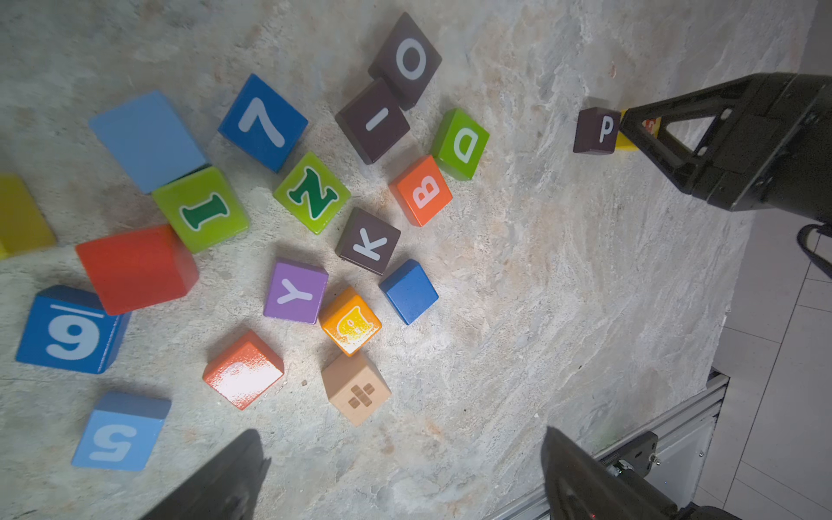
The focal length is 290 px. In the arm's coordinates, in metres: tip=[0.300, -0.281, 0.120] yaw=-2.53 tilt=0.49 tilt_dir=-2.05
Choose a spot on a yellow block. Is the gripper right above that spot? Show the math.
Yellow block: pixel (622, 143)
Going straight down, the gripper lands at: (340, 329)
Error right in the picture: about 0.243 m
Error up in the picture: about 0.112 m
Picture right, in the arm's axes = (cos(yaw), sin(yaw)) = (cos(-2.53), sin(-2.53)) = (-0.819, -0.574)
Picture up, in the arm's axes = (-sin(yaw), cos(yaw)) = (0.574, -0.819)
Move = error right * picture right + error up * picture up = 0.243 * (-0.819, -0.574) + 0.112 * (0.574, -0.819) = (-0.135, -0.231) m
Goal = tip + move = (0.300, -0.281) + (-0.135, -0.231) = (0.165, -0.512) m
Length of the move = sqrt((-0.135)^2 + (-0.231)^2) = 0.268 m
Lined up (within 0.02 m)? 0.268 >= 0.02, so no
